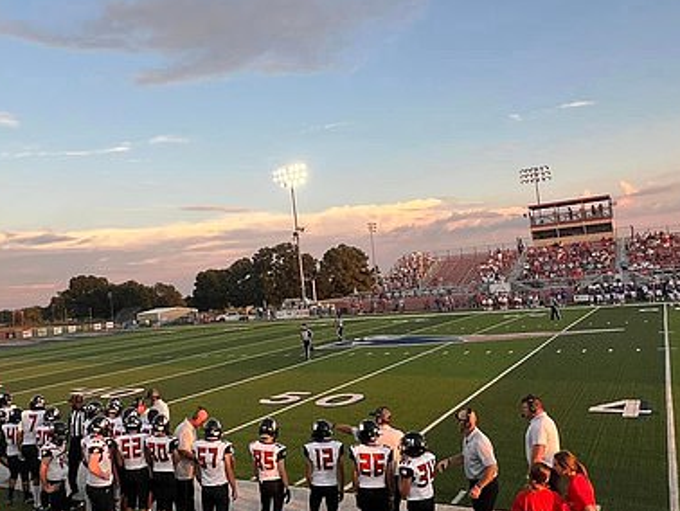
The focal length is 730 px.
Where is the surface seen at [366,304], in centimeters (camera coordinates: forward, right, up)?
(6738, 225, -457)

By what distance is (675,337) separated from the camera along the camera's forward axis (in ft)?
87.5

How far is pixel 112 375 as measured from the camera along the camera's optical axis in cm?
2599

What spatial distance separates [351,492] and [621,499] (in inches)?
137

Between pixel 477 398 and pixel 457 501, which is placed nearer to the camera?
pixel 457 501

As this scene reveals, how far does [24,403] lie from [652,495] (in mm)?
17087

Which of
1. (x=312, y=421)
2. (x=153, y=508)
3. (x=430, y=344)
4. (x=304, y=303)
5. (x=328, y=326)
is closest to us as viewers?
(x=153, y=508)

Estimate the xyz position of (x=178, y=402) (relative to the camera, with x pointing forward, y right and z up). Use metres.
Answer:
(18.86, -4.25, -3.87)

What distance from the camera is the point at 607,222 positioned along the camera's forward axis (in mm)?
75341

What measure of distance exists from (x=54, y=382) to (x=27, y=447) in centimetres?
1618

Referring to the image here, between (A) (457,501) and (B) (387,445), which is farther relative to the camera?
(A) (457,501)

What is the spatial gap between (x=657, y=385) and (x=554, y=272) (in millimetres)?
52815

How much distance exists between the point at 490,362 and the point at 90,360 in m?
19.4

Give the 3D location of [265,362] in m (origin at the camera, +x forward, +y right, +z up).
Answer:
(27.09, -2.82, -4.01)

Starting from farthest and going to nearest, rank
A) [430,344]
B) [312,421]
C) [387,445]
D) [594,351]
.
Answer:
[430,344] > [594,351] > [312,421] > [387,445]

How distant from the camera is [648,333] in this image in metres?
28.5

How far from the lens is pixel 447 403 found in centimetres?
1653

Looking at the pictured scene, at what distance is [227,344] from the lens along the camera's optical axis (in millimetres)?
37331

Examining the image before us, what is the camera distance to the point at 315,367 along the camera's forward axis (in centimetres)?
2422

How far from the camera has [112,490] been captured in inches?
321

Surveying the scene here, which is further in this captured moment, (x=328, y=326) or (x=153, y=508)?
(x=328, y=326)

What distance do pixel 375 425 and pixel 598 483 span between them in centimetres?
412

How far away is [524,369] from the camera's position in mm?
21213
